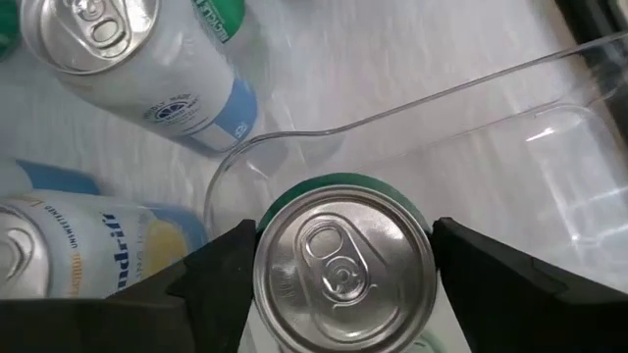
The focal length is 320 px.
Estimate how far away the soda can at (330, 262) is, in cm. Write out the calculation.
Physical size ≈ 5.2 cm
Opposite edges: (254, 262), (434, 262)
Size in the image = 434 − 254 = 180 px
Depth = focal length × physical size ÷ size in the image = 320 × 5.2 ÷ 180 = 9.2 cm
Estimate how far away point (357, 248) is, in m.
0.093
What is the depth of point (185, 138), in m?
0.181
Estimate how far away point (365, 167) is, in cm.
22.3
